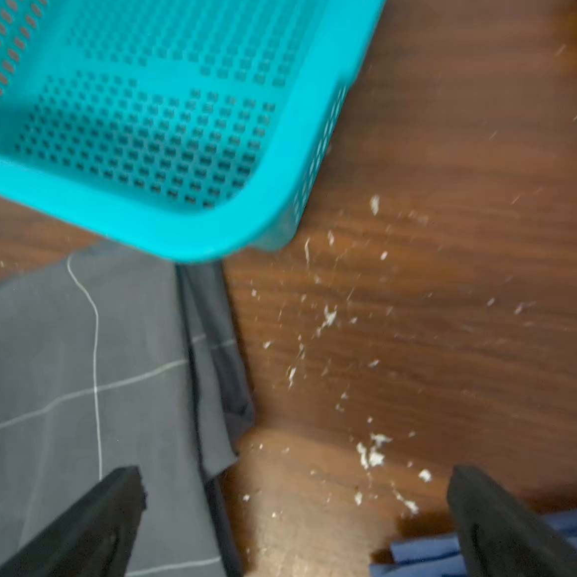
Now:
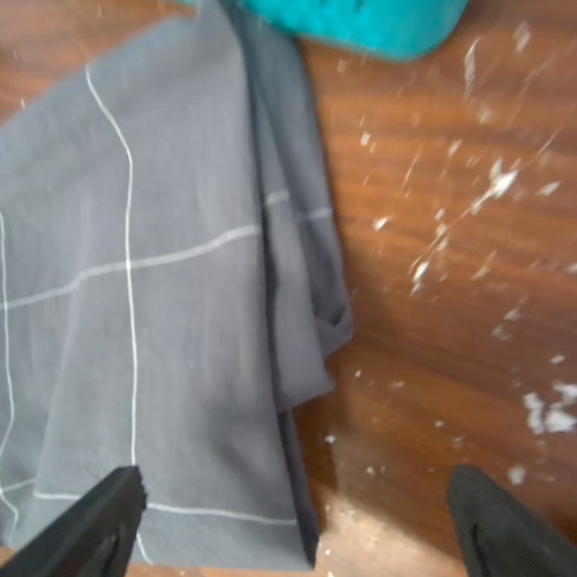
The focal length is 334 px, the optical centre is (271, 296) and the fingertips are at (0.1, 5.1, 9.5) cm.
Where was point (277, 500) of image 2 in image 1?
[206, 544]
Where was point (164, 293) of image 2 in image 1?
[123, 408]
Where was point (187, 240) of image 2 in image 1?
[139, 368]
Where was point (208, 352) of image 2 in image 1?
[156, 447]
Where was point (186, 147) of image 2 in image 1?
[137, 305]
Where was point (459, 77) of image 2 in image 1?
[302, 257]
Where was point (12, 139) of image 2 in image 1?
[0, 300]
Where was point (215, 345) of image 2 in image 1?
[160, 441]
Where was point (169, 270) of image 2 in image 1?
[126, 390]
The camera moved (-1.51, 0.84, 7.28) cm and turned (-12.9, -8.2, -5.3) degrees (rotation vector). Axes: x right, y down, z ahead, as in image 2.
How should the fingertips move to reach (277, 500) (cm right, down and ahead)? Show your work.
Match in image 1: (206, 544)
Lens distortion: small, but non-square pixels can throw off triangulation
Depth by eye ≈ 11.2 cm
Right of the camera ≈ 0.2 cm
Down from the camera ≈ 6.4 cm
From the fingertips = (right, down, depth) - fingertips = (0.2, 6.4, 11.2) - (0.1, 5.1, 9.5) = (0.1, 1.3, 1.7) cm
Between the fingers? no
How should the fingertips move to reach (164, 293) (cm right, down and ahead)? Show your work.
Match in image 1: (123, 408)
Lens distortion: small, but non-square pixels can throw off triangulation
Depth by eye ≈ 13.5 cm
Right of the camera = (x - centre x) × depth / focal length = (164 - 271) × 13.5 / 334 = -4.3 cm
Down from the camera = (y - centre y) × depth / focal length = (293 - 296) × 13.5 / 334 = -0.1 cm
From the fingertips = (right, down, depth) - fingertips = (-4.3, -0.1, 13.5) - (0.1, 5.1, 9.5) = (-4.4, -5.2, 4.0) cm
Between the fingers? no
